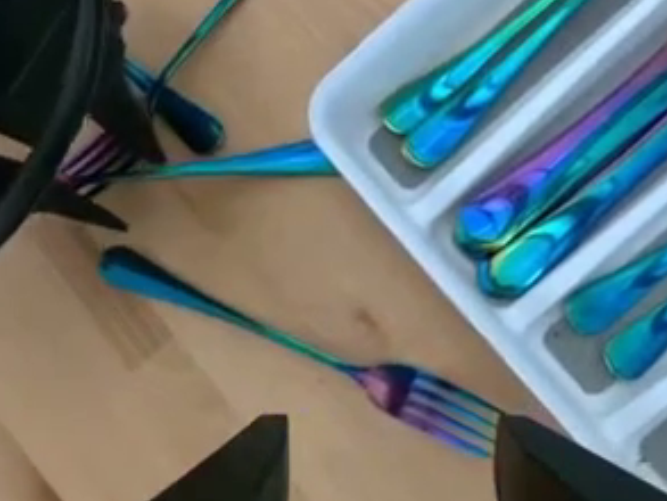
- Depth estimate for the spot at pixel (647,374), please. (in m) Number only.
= 0.309
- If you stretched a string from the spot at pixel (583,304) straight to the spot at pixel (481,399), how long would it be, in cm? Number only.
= 6.0
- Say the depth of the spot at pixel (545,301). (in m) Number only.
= 0.311
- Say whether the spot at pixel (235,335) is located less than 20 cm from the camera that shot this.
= No.
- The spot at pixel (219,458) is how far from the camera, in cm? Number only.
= 8.5
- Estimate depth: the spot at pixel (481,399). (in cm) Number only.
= 31.8
